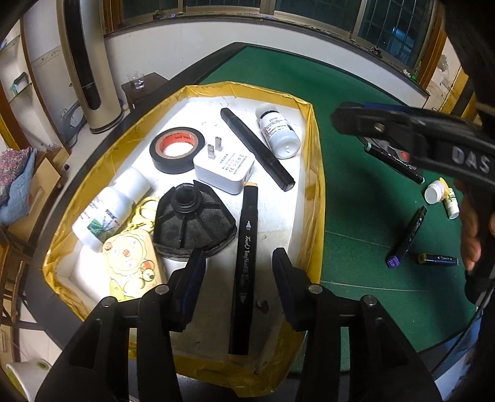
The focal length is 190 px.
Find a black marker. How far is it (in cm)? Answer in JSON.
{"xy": [243, 295], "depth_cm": 11.6}
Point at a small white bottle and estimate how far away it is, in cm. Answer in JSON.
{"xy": [284, 143], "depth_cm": 18.6}
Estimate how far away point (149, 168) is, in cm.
18.3
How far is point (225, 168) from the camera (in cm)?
16.1
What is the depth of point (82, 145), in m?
1.220
